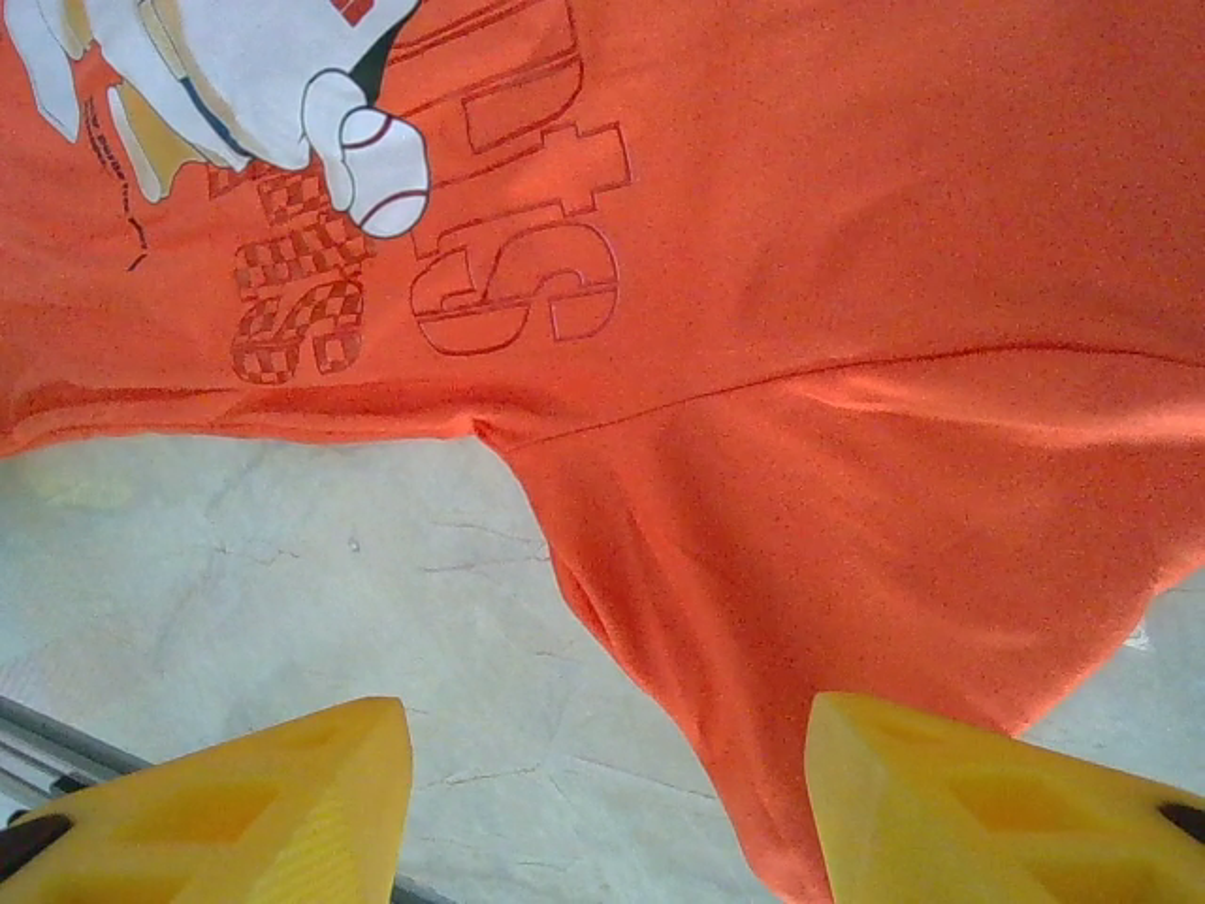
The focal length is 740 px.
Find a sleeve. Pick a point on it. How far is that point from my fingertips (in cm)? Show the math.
Where the fingertips would meet: pixel (605, 733), depth ≈ 9.3 cm
Sleeve: pixel (938, 535), depth ≈ 16.2 cm
Forward = object depth − fingertip depth = 16.2 − 9.3 = 6.9 cm
Right of the fingertips ≈ 7.5 cm
Down from the fingertips ≈ -1.7 cm
Distance = √(forward² + right² + down²) = √(6.9² + 7.5² + (-1.7)²) = 10.3 cm
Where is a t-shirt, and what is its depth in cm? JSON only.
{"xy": [810, 296], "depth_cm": 16.5}
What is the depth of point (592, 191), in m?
0.185
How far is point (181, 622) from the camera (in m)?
0.362
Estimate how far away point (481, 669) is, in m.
0.260
